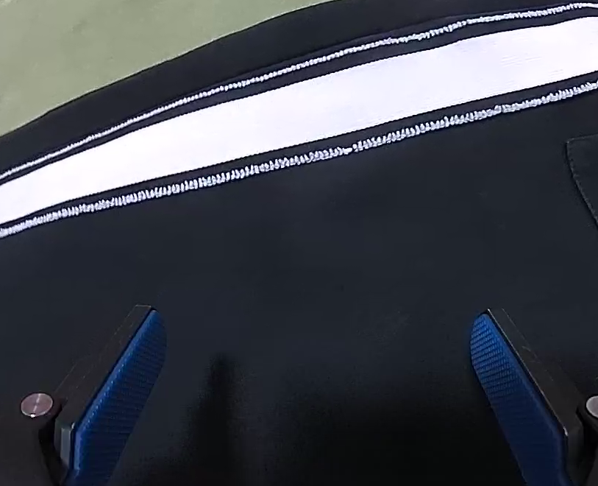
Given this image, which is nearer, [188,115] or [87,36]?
[188,115]

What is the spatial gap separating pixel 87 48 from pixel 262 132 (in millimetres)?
189

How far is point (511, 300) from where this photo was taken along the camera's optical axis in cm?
13.8

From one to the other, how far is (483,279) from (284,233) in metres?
0.074

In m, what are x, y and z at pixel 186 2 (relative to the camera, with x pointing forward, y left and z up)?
(0.273, 0.079, 0.162)

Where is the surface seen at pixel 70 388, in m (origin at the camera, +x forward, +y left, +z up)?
(0.083, 0.047, -0.031)

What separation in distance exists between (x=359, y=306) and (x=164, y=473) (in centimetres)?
9.2

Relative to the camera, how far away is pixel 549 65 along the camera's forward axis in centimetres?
16.2

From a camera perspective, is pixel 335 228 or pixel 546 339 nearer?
pixel 546 339

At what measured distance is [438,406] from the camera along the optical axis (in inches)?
5.14

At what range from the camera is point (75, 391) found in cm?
8.2

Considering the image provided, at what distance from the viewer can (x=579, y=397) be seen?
0.249 ft

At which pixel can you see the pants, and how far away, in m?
[310, 104], 0.184 m

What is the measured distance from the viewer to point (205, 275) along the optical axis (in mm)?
171

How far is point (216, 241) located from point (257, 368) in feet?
0.173

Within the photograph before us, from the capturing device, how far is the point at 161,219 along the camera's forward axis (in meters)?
0.186

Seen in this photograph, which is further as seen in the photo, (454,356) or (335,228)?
(335,228)

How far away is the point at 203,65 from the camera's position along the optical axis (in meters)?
0.205
